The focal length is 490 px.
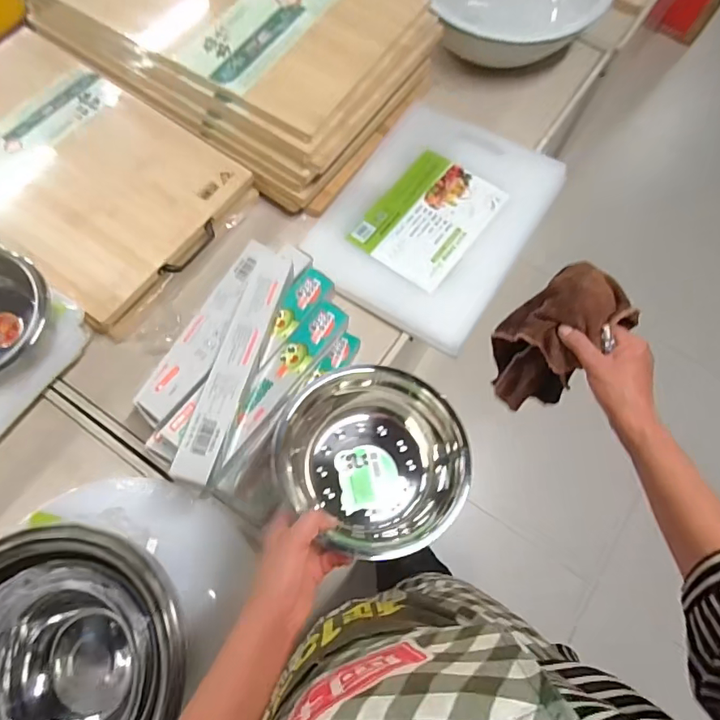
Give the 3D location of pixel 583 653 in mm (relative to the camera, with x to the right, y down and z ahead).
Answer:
(570, 749, 1256)

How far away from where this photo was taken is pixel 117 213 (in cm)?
82.3

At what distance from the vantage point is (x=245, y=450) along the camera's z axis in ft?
2.152

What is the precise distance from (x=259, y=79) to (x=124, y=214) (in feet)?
1.023

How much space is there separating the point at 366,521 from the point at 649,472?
0.893 ft

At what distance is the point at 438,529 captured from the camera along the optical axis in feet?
1.528

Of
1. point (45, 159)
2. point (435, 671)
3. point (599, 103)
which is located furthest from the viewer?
point (599, 103)

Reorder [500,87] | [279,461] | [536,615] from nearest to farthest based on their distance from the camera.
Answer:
1. [279,461]
2. [500,87]
3. [536,615]

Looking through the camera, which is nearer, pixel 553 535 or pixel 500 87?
pixel 500 87

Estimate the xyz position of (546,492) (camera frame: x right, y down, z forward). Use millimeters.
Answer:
(520, 371, 1377)

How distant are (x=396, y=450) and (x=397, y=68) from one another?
2.193 feet

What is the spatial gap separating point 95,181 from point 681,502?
3.102 ft

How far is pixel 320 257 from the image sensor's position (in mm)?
845

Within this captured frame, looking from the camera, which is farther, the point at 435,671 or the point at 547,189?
the point at 547,189

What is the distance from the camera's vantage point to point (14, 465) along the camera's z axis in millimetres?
735

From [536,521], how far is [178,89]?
4.384 ft

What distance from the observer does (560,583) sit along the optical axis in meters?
1.328

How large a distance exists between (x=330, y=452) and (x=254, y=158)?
21.60 inches

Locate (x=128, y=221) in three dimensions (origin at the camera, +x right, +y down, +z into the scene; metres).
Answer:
(-0.384, -0.229, 0.816)

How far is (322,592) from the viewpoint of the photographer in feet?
3.723

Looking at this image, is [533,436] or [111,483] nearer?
[111,483]

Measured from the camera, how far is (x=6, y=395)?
0.722 meters

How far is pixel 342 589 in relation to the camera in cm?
114.4
